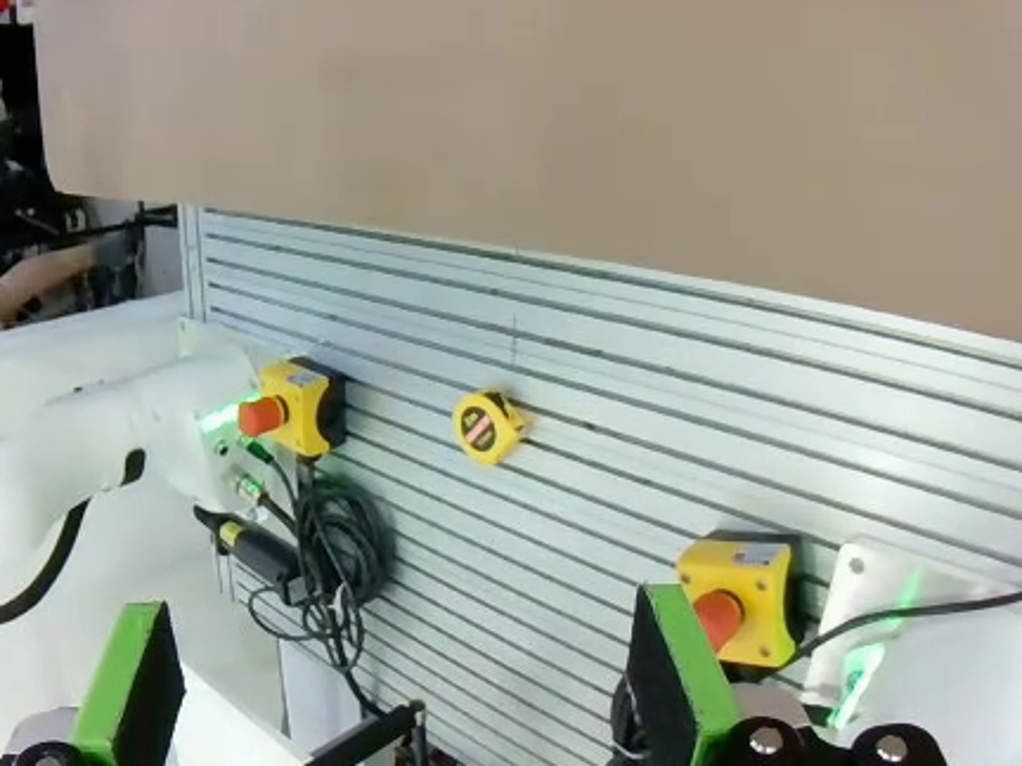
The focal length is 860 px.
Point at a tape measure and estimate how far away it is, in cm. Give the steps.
Position in the image: (488, 422)
Opposite edges: (461, 401), (512, 451)
Span in the image = sqrt((512 - 461)**2 + (451 - 401)**2) = 71 px
True span ~ 6.1 cm
Depth = focal length * true span / span in the image = 860 * 6.1 / 71 = 73.9 cm
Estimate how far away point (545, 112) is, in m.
0.450
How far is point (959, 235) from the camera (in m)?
0.306
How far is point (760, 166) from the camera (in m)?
0.368
